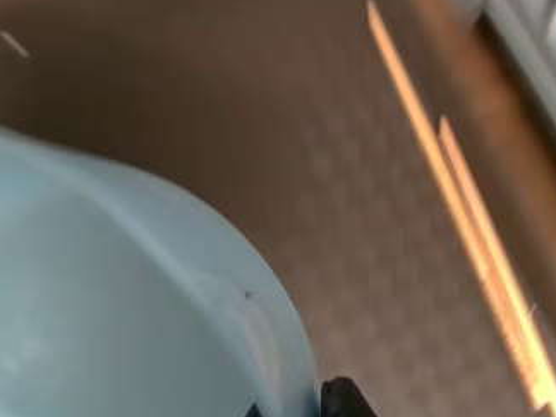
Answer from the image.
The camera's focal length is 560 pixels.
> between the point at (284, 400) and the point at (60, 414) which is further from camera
The point at (60, 414)
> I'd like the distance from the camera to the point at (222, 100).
0.306 m
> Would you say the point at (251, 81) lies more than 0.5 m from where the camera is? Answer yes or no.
No
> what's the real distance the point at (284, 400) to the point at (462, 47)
0.301 m
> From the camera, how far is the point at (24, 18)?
0.303 m
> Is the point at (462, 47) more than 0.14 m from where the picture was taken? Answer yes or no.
Yes
